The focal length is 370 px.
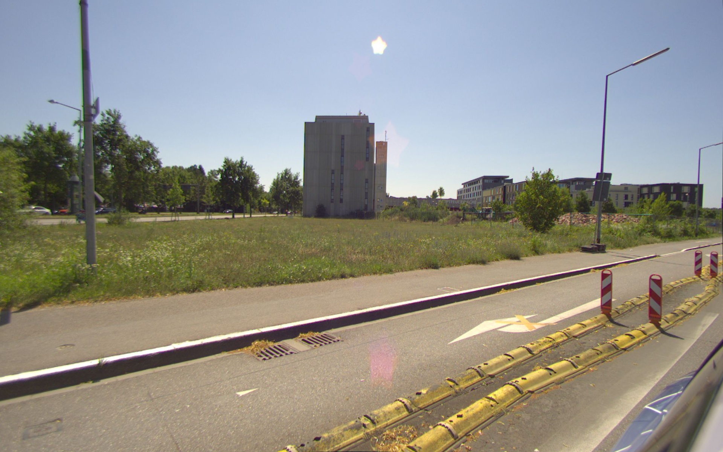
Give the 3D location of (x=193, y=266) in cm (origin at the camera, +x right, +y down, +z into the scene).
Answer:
(-356, 95, 816)

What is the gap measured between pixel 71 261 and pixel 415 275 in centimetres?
683

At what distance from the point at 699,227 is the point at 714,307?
40318 millimetres

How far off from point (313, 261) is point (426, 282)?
2.56 m

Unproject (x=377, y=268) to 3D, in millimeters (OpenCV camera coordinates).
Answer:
(504, 1091, 9007)

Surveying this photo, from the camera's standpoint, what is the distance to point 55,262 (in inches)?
261

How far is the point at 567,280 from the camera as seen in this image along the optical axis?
376 inches

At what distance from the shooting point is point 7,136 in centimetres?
5532

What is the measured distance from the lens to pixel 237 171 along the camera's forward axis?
65129mm

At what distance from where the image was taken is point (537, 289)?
8231mm

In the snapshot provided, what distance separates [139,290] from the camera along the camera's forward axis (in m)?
6.17

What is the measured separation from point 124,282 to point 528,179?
30705mm

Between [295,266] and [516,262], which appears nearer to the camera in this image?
[295,266]

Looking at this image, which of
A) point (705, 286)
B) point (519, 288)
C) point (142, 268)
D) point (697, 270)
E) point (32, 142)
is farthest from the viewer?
point (32, 142)

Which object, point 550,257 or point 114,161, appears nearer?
point 550,257

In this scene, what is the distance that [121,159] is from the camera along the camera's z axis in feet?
116

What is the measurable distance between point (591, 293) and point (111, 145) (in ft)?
133

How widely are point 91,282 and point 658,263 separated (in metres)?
17.1

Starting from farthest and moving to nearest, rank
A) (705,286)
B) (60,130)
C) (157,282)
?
(60,130), (705,286), (157,282)

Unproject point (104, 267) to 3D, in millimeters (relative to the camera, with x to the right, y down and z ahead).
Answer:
(-4652, 823, 6888)

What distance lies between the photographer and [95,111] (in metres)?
6.44

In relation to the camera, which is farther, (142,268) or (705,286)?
(705,286)

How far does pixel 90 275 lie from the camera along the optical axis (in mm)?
6338
